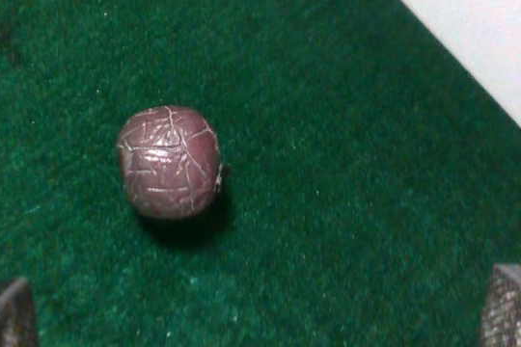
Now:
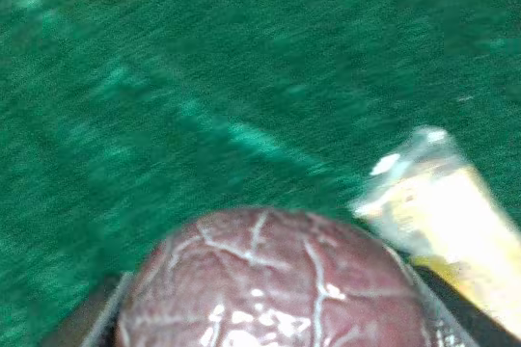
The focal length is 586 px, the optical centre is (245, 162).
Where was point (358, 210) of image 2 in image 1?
out of view
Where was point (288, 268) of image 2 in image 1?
moved
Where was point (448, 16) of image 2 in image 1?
[152, 264]
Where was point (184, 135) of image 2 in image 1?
out of view
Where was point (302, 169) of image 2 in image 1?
out of view
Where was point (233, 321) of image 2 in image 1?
moved
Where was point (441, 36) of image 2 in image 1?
[148, 281]
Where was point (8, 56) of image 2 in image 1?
out of view
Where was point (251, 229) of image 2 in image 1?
moved
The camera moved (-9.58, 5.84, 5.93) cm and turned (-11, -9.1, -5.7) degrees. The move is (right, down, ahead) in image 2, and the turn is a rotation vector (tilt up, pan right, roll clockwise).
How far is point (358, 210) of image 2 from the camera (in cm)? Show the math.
In image 1: out of view, so can't triangulate
Depth by eye ≈ 26.7 cm
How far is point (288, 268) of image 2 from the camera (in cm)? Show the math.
In image 1: it moved, so can't triangulate
Depth by eye ≈ 8.6 cm
